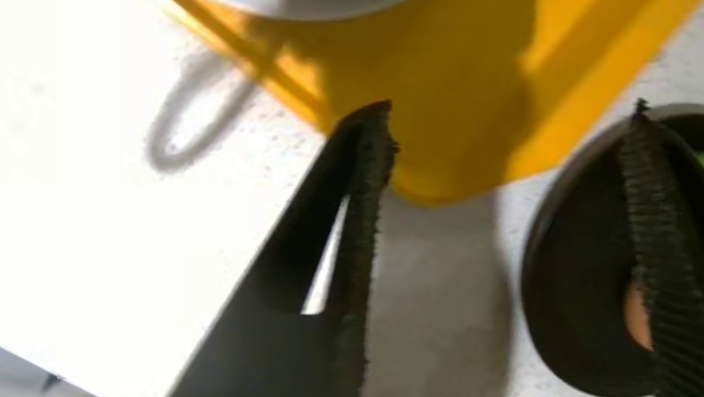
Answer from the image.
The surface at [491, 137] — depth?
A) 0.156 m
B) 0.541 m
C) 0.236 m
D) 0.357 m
D)
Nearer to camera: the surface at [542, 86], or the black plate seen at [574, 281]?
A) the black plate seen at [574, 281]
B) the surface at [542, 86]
B)
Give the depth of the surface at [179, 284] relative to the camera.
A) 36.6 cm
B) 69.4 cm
A)
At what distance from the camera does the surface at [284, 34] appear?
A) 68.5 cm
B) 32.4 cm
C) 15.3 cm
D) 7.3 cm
B)
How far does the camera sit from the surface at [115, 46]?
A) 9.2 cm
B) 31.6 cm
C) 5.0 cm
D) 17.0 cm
B)
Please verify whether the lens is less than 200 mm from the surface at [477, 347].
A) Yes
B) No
B)
